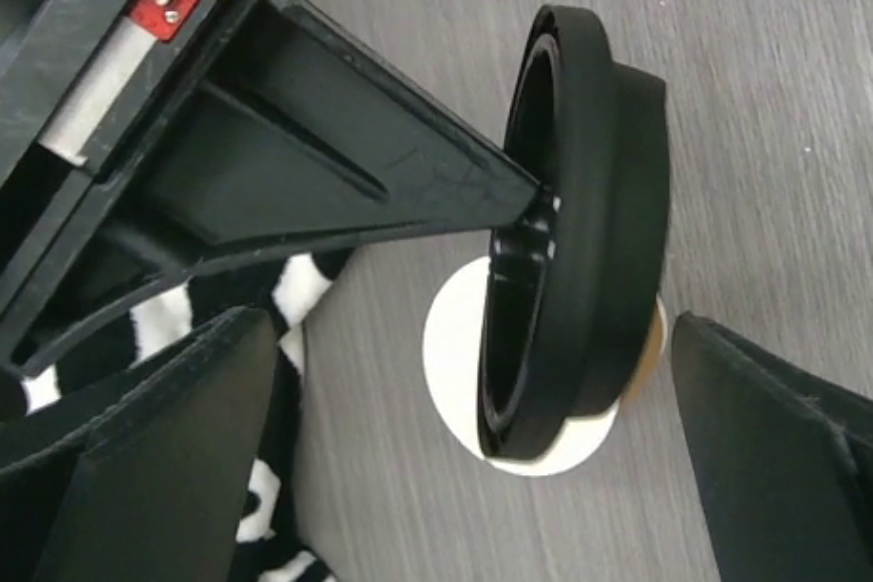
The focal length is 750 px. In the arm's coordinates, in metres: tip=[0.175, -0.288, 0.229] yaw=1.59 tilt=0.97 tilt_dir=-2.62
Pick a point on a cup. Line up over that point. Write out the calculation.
Cup: pixel (592, 234)
Spot straight below the gripper: (760, 248)
Offset right in the picture ≈ 0.038 m (measured parallel to the ground, though from here the point appears left of the landing spot)
Offset up in the picture ≈ 0.022 m
Picture right, in the arm's axes = (cos(yaw), sin(yaw)) = (cos(1.59), sin(1.59)) = (-0.019, 1.000)
Picture up, in the arm's axes = (-sin(yaw), cos(yaw)) = (-1.000, -0.019)
Move = offset right · picture right + offset up · picture up = 0.038 · (-0.019, 1.000) + 0.022 · (-1.000, -0.019) = (-0.023, 0.038) m
Goal = tip + move = (0.175, -0.288) + (-0.023, 0.038) = (0.152, -0.250) m
Length of the move = √((-0.023)² + 0.038²) = 0.044 m
Lined up before the move (within 0.02 m)? 0.044 ≥ 0.02, so no
